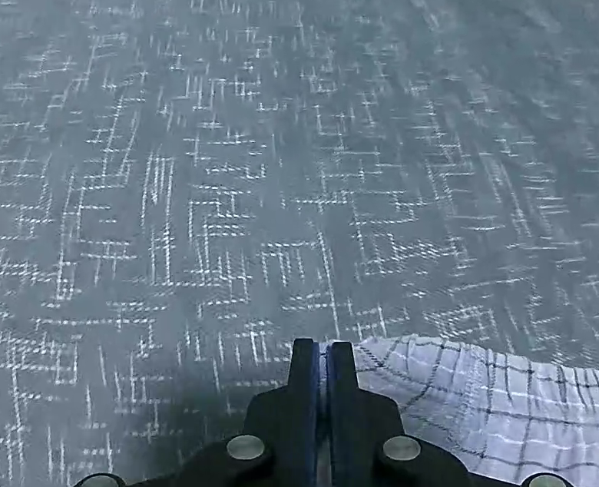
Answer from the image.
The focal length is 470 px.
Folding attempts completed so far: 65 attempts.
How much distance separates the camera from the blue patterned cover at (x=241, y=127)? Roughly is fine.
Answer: 0.18 meters
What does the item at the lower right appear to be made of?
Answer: It appears to be made of a thin, soft woven fabric.
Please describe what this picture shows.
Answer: The picture shows a black two-fingered gripper next to a piece of white checked cloth lying on a grey-blue surface patterned with short pale lines.
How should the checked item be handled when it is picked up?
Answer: Pinch a fold and lift gently.
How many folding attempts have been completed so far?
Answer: 65 attempts.
